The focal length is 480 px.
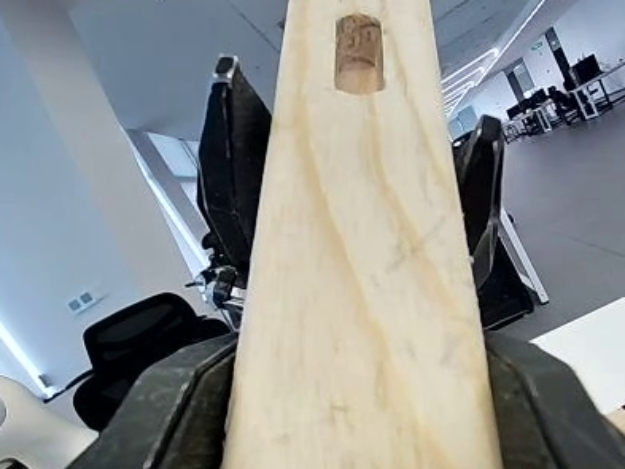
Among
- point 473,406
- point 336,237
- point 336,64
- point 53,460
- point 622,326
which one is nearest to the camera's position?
point 473,406

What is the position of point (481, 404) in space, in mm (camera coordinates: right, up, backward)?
(25, -25, -67)

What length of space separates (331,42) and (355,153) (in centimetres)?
3.3

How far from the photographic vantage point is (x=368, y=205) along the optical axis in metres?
0.093

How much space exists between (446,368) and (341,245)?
30 millimetres

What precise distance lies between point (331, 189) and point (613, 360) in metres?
0.518

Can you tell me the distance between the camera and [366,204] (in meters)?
0.093

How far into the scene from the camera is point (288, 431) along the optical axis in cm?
6.7

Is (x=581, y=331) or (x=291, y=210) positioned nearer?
(x=291, y=210)

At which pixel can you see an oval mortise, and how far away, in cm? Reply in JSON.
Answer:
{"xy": [357, 53], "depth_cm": 11.8}

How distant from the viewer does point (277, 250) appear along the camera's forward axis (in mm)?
89

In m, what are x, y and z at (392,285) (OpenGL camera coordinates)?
(0.014, -0.009, -0.082)

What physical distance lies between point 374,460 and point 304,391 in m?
0.015

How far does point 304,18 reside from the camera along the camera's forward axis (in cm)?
12.7

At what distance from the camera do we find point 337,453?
0.211 ft

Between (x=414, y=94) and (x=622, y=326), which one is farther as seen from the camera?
(x=622, y=326)

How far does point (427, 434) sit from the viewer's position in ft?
0.212

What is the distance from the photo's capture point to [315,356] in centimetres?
7.4
